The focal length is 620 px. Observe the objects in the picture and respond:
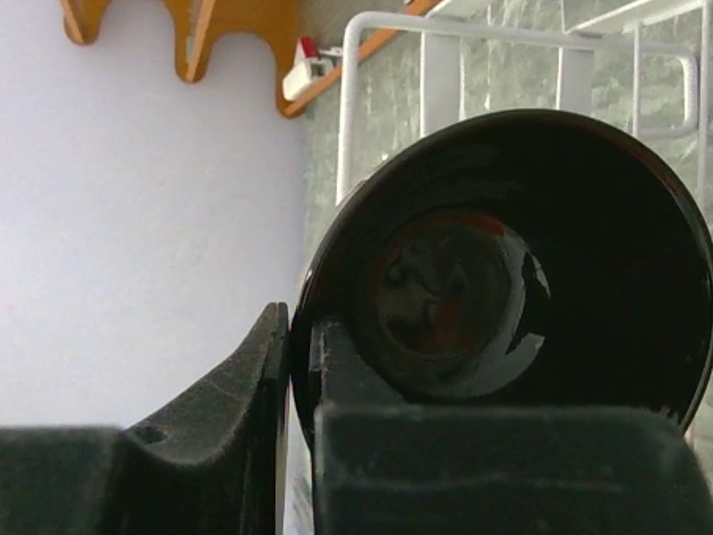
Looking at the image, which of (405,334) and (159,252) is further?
(159,252)

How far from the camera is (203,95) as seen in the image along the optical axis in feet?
2.739

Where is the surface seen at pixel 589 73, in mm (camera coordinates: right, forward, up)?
(87, 231, 73)

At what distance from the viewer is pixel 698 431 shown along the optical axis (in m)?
0.244

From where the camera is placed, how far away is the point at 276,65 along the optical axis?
2.806 feet

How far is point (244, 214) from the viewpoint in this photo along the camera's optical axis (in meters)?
0.868

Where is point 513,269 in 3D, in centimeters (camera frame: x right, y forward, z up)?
(4.6, 18.5, -0.1)

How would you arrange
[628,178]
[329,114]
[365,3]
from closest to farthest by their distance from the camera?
[628,178] < [365,3] < [329,114]

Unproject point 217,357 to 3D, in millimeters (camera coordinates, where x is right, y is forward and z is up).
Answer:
(-197, 876, -128)

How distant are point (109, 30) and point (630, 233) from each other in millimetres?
800

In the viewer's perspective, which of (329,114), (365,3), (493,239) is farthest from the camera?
(329,114)

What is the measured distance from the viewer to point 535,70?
0.337 metres

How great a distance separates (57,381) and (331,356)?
0.822m

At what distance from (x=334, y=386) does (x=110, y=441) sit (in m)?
0.061

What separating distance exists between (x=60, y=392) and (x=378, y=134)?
56.3 cm

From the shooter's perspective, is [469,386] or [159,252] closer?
[469,386]

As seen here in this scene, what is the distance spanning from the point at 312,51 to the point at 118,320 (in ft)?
1.441

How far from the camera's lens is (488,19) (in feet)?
1.255

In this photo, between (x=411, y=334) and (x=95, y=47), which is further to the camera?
(x=95, y=47)

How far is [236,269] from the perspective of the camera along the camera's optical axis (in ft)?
2.860

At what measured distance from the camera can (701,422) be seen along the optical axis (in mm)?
243

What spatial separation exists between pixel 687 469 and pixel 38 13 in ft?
2.989

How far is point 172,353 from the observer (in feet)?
2.808
